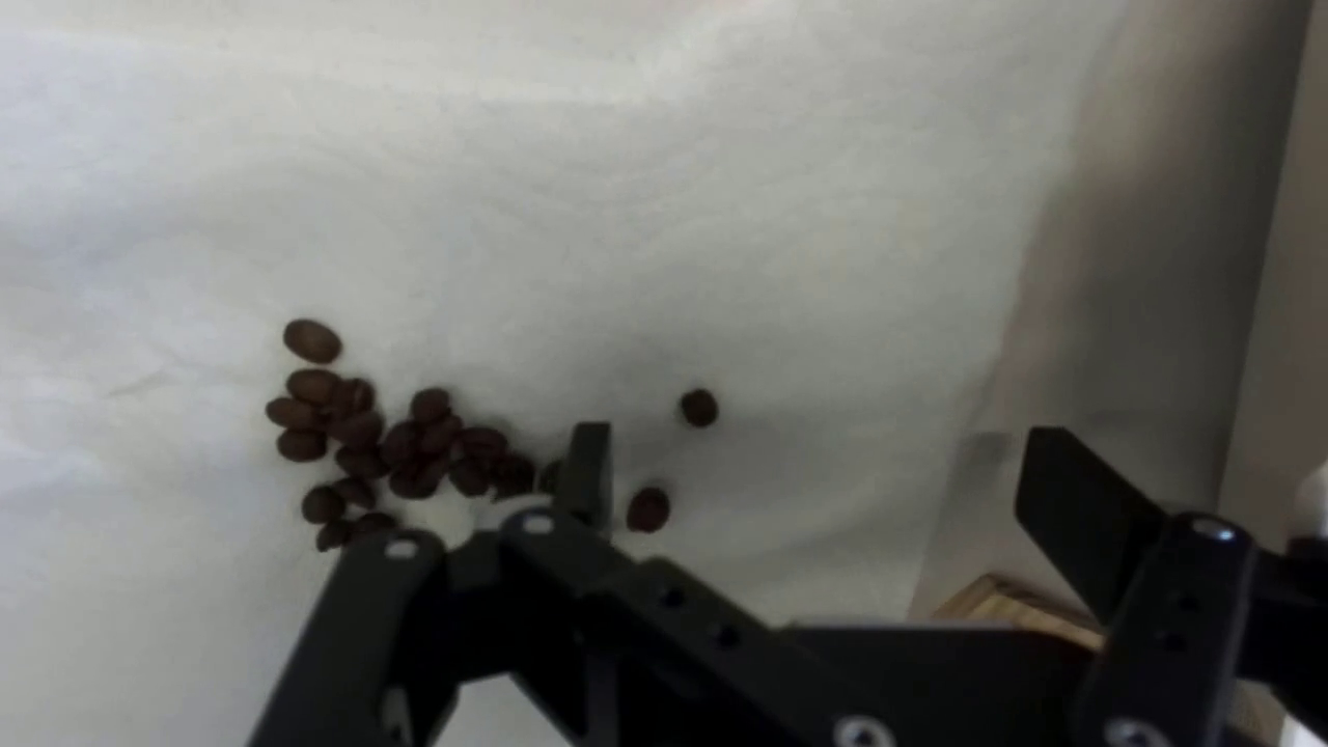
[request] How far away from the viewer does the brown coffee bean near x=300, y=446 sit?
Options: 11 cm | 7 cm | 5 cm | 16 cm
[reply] 16 cm
